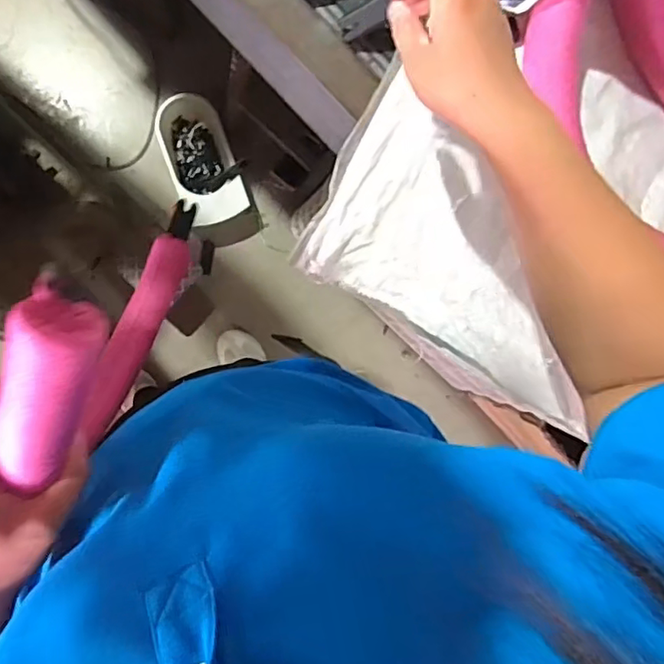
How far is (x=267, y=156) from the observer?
1.303 m

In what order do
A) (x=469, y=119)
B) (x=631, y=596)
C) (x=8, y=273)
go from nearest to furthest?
(x=631, y=596) → (x=469, y=119) → (x=8, y=273)

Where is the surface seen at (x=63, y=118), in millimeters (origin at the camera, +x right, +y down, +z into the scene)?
(-629, -501, 1194)

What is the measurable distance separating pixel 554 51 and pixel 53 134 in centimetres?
105.1

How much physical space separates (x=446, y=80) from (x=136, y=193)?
3.396 feet

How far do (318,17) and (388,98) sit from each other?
4.11 inches

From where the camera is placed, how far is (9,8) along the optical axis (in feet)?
3.756

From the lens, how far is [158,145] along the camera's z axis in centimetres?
120.7

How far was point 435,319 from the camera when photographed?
1.808 feet

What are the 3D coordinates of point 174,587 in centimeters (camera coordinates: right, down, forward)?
(-6.6, 10.2, 23.1)

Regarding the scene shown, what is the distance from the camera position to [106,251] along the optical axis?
49.61 inches

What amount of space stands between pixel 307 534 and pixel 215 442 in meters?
0.084

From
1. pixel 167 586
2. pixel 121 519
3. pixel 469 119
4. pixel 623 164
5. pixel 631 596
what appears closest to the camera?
pixel 631 596

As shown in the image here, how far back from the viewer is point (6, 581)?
28.8 centimetres

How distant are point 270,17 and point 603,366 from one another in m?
0.416

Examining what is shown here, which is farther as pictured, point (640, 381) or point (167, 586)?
point (640, 381)

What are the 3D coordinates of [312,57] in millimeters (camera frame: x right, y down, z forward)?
(-22, -267, 536)

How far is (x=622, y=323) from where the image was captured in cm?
39.6

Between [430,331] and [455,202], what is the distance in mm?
126

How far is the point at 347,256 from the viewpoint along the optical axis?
531 millimetres

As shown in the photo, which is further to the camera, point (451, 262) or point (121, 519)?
point (451, 262)

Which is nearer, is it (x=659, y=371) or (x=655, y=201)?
(x=659, y=371)

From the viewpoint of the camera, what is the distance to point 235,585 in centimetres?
22.4
